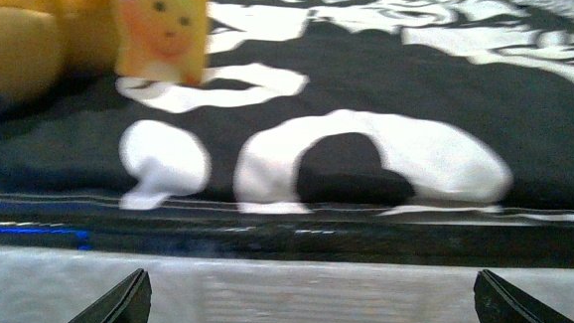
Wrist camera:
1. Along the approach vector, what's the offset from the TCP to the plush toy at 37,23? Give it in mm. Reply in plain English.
156 mm.
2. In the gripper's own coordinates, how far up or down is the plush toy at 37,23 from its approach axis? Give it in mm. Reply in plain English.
It's 44 mm up in the gripper's frame.
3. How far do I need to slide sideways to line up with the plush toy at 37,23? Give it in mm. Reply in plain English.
I'd say 140 mm left.
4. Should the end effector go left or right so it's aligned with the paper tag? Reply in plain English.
Left, that's it.
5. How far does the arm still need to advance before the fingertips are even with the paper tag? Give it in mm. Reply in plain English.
Something like 189 mm.
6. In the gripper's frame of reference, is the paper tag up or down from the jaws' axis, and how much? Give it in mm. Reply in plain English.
43 mm up in the wrist view.
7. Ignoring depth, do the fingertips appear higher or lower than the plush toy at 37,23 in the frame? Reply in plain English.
The fingertips are lower in the frame.
